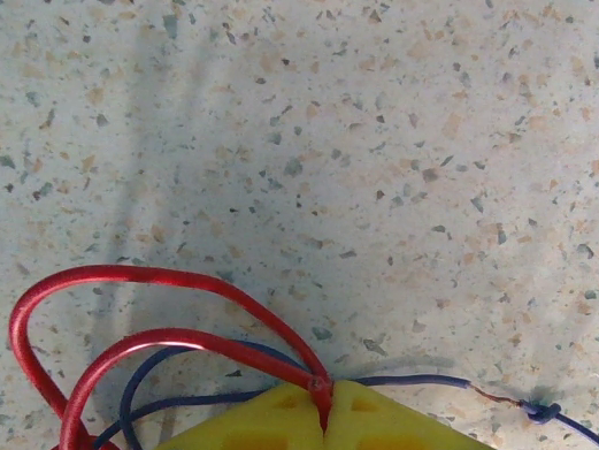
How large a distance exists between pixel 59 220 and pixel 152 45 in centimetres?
3.8

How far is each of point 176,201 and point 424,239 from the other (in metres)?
0.052

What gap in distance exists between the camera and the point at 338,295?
0.310 feet

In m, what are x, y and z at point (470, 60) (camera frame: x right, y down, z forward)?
(0.037, -0.035, 0.095)

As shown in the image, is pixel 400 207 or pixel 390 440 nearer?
pixel 390 440

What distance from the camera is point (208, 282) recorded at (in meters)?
0.089

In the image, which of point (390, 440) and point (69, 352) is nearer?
point (390, 440)

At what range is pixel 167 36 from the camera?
0.088m

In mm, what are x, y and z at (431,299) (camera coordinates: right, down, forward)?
(29, 16, 97)

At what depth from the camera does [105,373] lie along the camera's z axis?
3.54 inches

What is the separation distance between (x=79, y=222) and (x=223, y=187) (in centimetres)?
2.8

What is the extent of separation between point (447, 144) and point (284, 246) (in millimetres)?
41

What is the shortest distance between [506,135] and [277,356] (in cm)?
6.9

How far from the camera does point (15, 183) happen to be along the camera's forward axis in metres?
0.087

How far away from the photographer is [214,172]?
9.1 centimetres

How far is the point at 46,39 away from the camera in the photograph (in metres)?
0.086

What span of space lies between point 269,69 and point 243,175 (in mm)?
22

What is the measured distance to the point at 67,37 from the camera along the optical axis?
86mm

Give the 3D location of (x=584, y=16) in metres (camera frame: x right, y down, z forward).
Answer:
(0.063, -0.046, 0.097)

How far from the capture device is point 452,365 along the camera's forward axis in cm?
9.8
